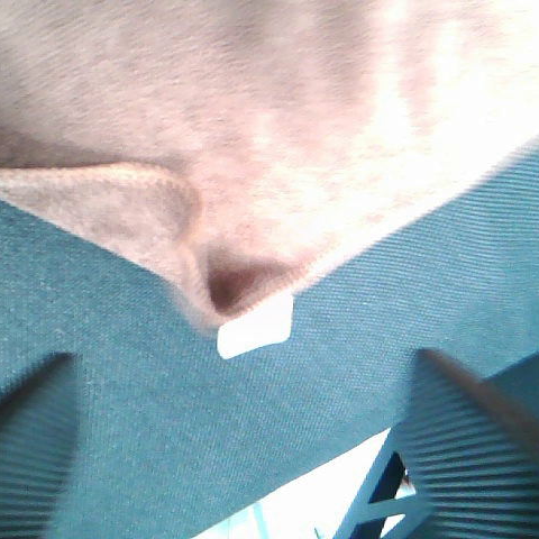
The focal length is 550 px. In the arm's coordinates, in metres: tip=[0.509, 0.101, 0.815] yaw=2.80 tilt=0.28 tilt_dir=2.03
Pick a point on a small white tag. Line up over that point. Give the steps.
Small white tag: pixel (265, 326)
Spot straight below the gripper: (192, 217)
Gap right in the image ≈ 0.028 m
Gap up in the image ≈ -0.053 m
Image right, in the arm's axes = (cos(yaw), sin(yaw)) = (cos(2.80), sin(2.80)) = (-0.942, 0.335)
Image up, in the arm's axes = (-sin(yaw), cos(yaw)) = (-0.335, -0.942)
Move = gap right × image right + gap up × image up = 0.028 × (-0.942, 0.335) + (-0.053) × (-0.335, -0.942) = (-0.009, 0.059) m
Target = tip + move = (0.509, 0.101) + (-0.009, 0.059) = (0.500, 0.160) m
Distance to move = √((-0.009)² + 0.059²) = 0.060 m
Lined up before moving (within 0.02 m)? 0.060 ≥ 0.02, so no
